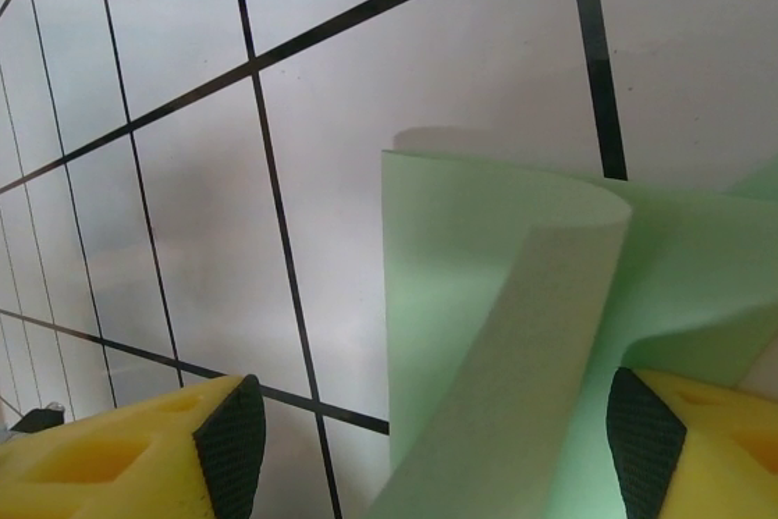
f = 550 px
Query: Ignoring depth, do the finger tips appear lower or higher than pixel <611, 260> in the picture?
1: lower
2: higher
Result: 1
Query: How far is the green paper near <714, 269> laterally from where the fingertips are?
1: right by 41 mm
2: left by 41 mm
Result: 1
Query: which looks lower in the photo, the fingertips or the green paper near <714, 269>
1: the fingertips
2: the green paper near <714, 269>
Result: 1
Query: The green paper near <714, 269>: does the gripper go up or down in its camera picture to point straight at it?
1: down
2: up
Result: 2
